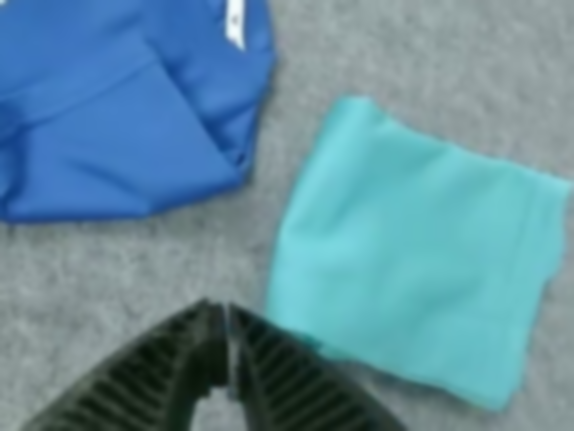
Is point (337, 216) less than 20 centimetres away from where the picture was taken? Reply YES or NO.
NO
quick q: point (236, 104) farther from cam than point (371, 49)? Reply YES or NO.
NO
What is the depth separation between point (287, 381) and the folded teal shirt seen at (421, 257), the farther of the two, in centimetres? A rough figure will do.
25 centimetres
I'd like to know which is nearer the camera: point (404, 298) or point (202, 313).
point (202, 313)
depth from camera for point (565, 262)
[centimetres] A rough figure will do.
43 centimetres
